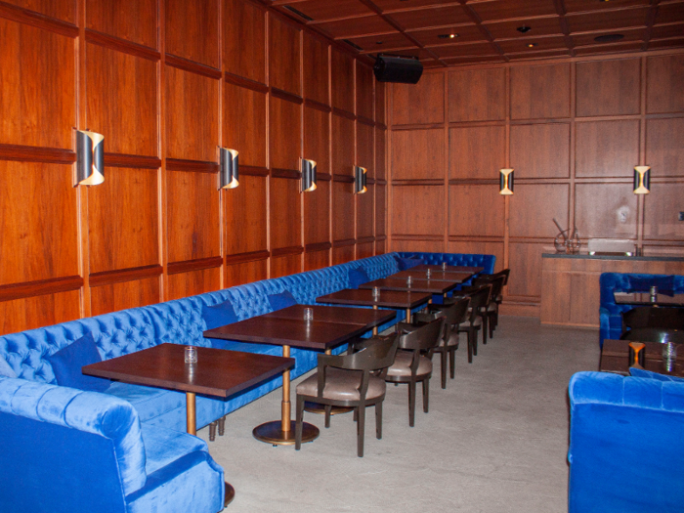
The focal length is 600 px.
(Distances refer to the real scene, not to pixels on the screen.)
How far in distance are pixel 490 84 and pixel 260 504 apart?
796cm

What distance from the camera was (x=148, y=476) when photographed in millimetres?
2664

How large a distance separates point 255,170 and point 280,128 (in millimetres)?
767

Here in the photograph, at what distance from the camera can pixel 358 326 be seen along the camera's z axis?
446cm

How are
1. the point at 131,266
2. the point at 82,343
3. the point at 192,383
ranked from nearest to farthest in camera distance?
1. the point at 192,383
2. the point at 82,343
3. the point at 131,266

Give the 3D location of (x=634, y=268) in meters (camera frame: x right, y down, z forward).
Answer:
(3.98, 0.16, 8.12)

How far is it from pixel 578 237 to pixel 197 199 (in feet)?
20.5

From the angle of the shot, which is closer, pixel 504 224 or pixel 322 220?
pixel 322 220

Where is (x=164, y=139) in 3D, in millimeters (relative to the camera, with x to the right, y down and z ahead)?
(-1480, -979, 4980)

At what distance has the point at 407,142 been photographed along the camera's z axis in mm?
10070

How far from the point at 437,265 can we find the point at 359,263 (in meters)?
1.45

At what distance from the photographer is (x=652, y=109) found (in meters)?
8.76

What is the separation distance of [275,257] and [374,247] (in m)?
3.27

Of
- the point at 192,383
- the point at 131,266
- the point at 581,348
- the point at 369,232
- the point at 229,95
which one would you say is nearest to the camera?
the point at 192,383

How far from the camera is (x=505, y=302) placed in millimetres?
9648

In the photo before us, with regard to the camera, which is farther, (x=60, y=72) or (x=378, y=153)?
(x=378, y=153)

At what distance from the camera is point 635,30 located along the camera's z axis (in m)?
7.66

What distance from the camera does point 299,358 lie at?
5715 mm

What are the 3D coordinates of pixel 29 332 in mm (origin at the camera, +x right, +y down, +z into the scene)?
(-1881, 459, 3596)

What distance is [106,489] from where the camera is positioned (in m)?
2.45

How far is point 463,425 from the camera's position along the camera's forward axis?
459cm

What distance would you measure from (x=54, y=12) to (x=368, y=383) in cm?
325

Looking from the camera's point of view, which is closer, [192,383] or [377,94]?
[192,383]
